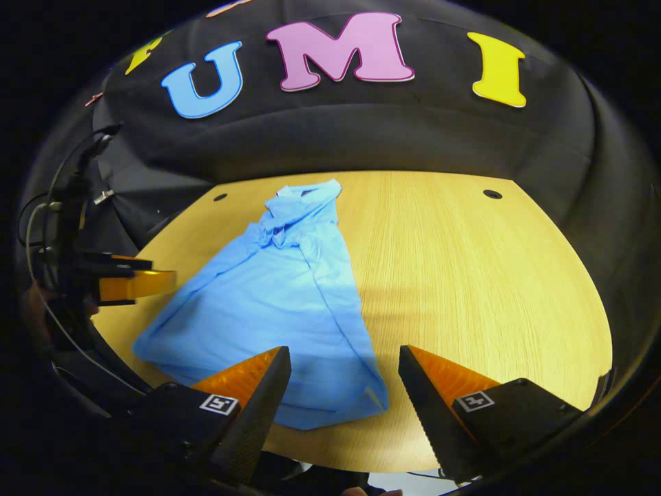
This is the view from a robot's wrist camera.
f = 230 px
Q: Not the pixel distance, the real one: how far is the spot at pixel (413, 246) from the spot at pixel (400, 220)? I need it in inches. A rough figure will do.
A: 4 inches
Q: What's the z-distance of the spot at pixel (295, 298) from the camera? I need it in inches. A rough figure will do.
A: 11 inches
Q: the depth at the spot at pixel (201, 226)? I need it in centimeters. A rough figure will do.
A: 55 centimeters
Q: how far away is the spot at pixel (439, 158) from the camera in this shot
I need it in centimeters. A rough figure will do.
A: 55 centimeters
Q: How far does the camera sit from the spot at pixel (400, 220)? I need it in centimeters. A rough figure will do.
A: 41 centimeters
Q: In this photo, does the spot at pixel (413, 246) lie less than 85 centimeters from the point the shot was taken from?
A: yes
